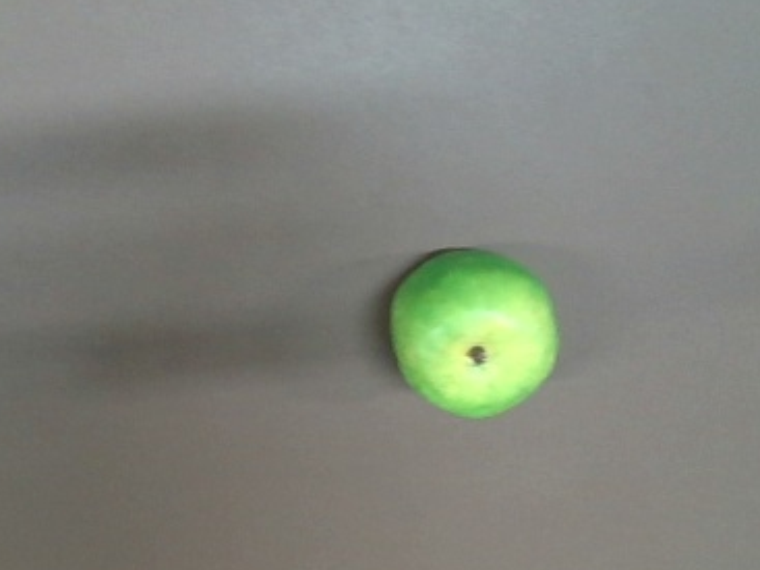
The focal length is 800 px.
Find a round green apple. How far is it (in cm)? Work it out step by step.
Location: (475, 336)
Edges: (448, 252), (501, 411)
Size in the image = √((501 − 448)² + (411 − 252)²) = 168 px
Physical size ≈ 8.0 cm
Depth = focal length × physical size / size in the image = 800 × 8.0 / 168 = 38.1 cm
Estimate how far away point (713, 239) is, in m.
0.418
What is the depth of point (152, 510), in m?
0.457
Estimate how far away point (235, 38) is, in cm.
38.5
